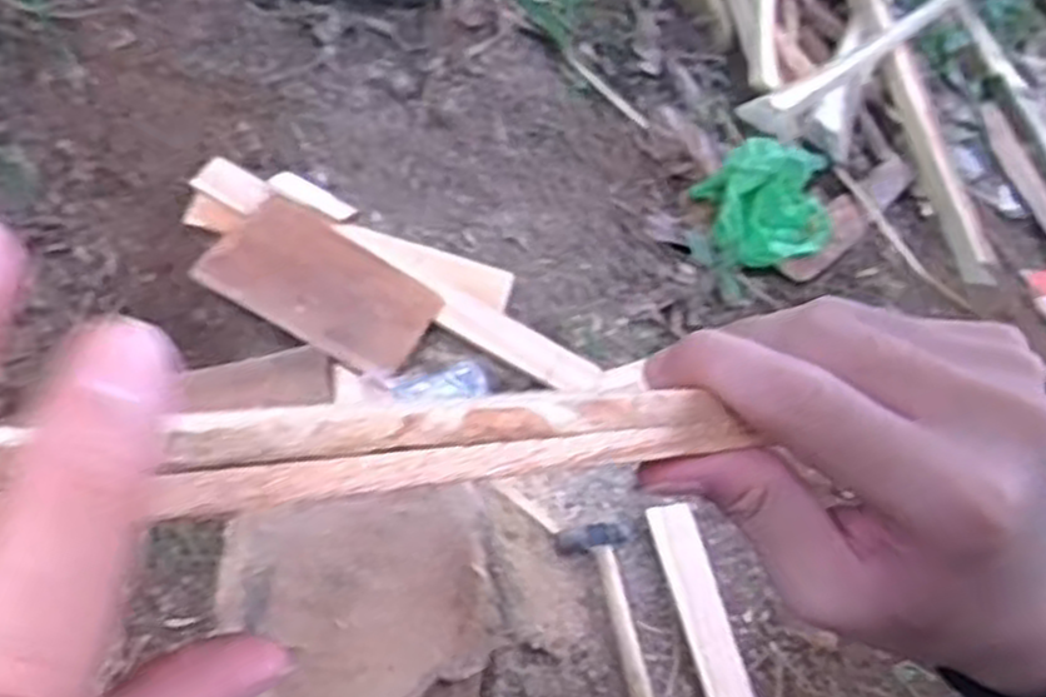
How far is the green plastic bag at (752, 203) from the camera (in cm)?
117.9
